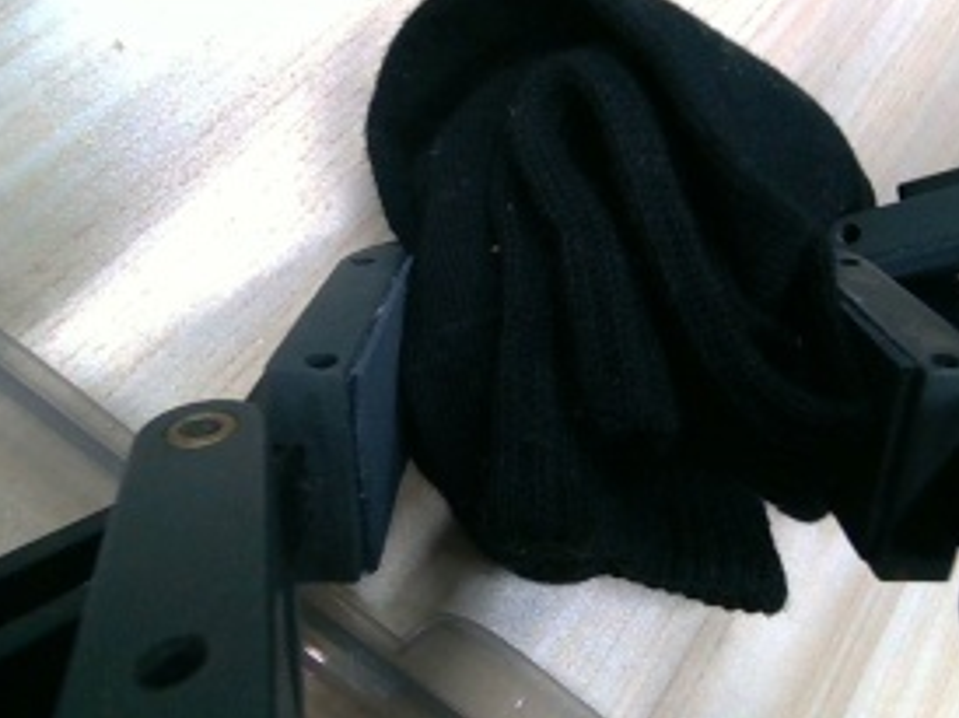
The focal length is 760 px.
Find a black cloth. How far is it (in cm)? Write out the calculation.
Pixel: (621, 180)
Edge pixels: (415, 278), (832, 284)
Size in pixels = √((832 − 415)² + (284 − 278)²) = 417 px
Physical size ≈ 4.8 cm
Depth = focal length × physical size ÷ size in pixels = 760 × 4.8 ÷ 417 = 8.7 cm
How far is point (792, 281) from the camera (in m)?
0.090
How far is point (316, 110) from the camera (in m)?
0.108
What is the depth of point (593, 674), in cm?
11.4
